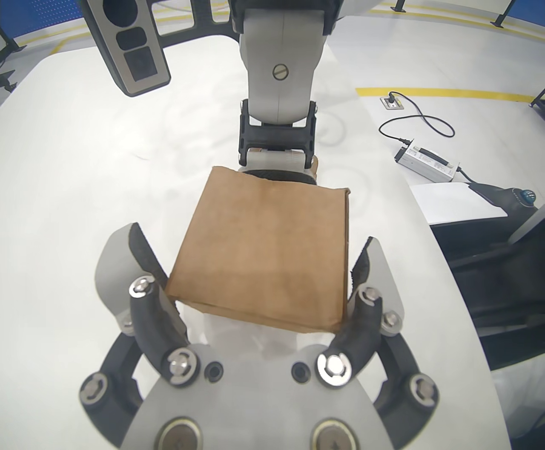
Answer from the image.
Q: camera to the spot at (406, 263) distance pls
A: 184 mm.
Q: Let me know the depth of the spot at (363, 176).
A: 232 mm.
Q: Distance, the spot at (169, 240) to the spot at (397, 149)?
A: 1261 mm.
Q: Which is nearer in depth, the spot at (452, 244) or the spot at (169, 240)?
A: The spot at (169, 240).
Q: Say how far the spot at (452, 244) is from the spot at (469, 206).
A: 111 mm.
